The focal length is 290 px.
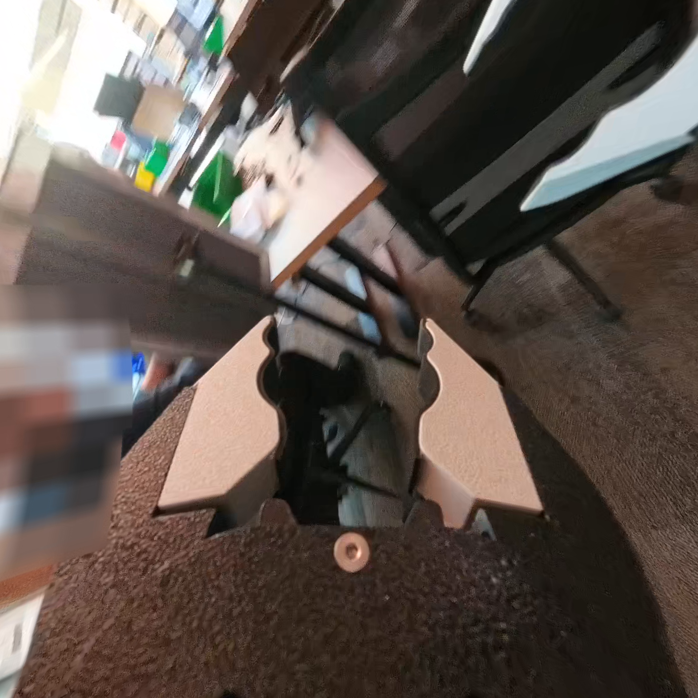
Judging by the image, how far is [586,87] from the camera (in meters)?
0.481

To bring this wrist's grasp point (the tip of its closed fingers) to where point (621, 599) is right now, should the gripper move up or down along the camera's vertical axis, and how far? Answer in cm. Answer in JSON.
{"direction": "down", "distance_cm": 5.6}

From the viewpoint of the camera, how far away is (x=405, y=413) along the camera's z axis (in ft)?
4.052

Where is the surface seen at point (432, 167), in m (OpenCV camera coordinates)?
(0.156, -0.342, 0.550)

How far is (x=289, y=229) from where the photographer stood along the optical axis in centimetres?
73.7

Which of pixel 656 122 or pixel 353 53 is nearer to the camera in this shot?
pixel 656 122

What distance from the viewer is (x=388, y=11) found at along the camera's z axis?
318 millimetres

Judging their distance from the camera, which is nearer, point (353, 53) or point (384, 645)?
point (384, 645)

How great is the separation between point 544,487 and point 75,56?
186.52 inches

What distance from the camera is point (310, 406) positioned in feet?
3.240

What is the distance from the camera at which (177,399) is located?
86mm

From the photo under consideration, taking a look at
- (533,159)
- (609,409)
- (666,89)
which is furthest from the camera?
(609,409)

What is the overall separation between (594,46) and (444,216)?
0.997 feet

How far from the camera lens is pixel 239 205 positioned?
0.846 meters

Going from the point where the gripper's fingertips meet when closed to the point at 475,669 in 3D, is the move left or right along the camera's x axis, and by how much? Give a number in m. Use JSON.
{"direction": "right", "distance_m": 0.016}

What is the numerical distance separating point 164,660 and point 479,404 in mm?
82

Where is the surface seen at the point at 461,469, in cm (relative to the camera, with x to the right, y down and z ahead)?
(2.6, 2.8, 6.7)

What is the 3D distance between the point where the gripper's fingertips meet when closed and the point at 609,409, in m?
1.022

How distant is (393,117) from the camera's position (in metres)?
0.457

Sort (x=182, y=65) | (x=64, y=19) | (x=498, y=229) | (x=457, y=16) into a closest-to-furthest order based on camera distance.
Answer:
(x=457, y=16) → (x=498, y=229) → (x=182, y=65) → (x=64, y=19)

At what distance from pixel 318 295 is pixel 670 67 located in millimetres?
1771

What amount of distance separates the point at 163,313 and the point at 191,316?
0.110ft

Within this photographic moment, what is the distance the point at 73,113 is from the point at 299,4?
3517 mm

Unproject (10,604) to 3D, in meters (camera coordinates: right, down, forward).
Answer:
(-1.128, 0.852, 0.976)

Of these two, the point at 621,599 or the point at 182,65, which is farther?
the point at 182,65

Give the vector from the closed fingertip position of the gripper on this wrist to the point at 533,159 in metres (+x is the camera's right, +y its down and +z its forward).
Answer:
(0.357, -0.351, 0.413)

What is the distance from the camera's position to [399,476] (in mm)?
1180
